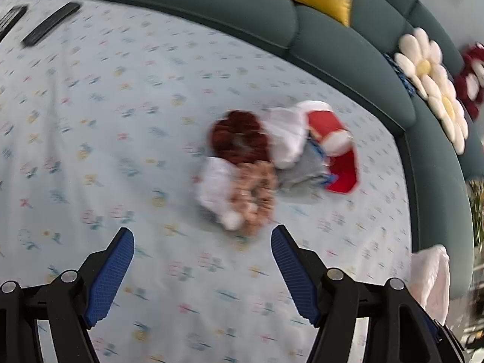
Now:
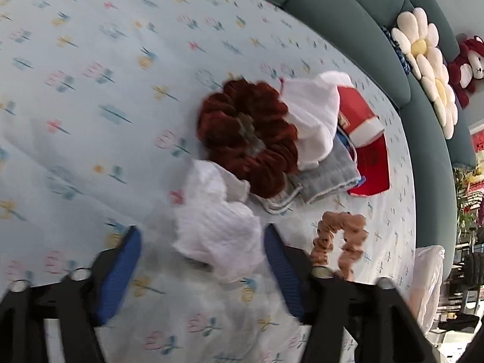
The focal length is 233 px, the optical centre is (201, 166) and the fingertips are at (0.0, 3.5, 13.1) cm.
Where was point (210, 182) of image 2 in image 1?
[218, 166]
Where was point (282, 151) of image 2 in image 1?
[260, 151]
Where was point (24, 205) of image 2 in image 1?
[102, 178]
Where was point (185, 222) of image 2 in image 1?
[199, 188]
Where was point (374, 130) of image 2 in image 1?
[340, 139]
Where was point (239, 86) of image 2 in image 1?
[235, 115]
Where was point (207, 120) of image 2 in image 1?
[215, 136]
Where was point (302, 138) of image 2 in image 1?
[275, 144]
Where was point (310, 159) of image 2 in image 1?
[282, 158]
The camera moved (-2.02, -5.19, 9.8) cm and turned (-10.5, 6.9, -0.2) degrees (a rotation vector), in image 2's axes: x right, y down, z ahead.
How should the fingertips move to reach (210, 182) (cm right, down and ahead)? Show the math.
Match in image 1: (218, 166)
Lens distortion: small
With the camera's turn undone = (218, 166) rotated by (10.5, -6.9, 0.2) degrees = (190, 123)
Parallax in y = 123 - 182 = -59 px
Pixels from centre = 123 - 166 = -43 px
Depth = (focal length * move down - pixels from centre * move ahead) / parallax = (233 * (-5.19) - (-43) * 9.8) / (-59) = (-1209.27 - (-421.4)) / (-59) = -787.87 / (-59) = 13.4 cm
Right of the camera = (x - centre x) * depth / focal length = (210 - 201) * 13.4 / 233 = 0.5 cm
Down from the camera = (y - centre y) * depth / focal length = (182 - 166) * 13.4 / 233 = 0.9 cm
Offset = (right, down, depth) - fingertips = (0.5, 0.9, 13.4) - (0.0, 3.5, 13.1) = (0.5, -2.6, 0.3) cm
Between the fingers? no
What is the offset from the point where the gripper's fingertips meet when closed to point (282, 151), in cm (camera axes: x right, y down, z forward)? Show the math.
Match in image 1: (260, 151)
Lens distortion: small
With the camera's turn undone = (260, 151) rotated by (10.5, -6.9, 0.2) degrees = (232, 108)
Parallax in x = 232 - 282 = -50 px
Pixels from centre = 232 - 201 = 31 px
Depth = (focal length * move right - pixels from centre * move ahead) / parallax = (233 * (-2.02) - 31 * 9.8) / (-50) = (-470.66 - 303.8) / (-50) = -774.46 / (-50) = 15.5 cm
Right of the camera: about 5.6 cm
Down from the camera: about -1.1 cm
Offset = (right, down, depth) - fingertips = (5.6, -1.1, 15.5) - (0.0, 3.5, 13.1) = (5.6, -4.6, 2.4) cm
Between the fingers? no
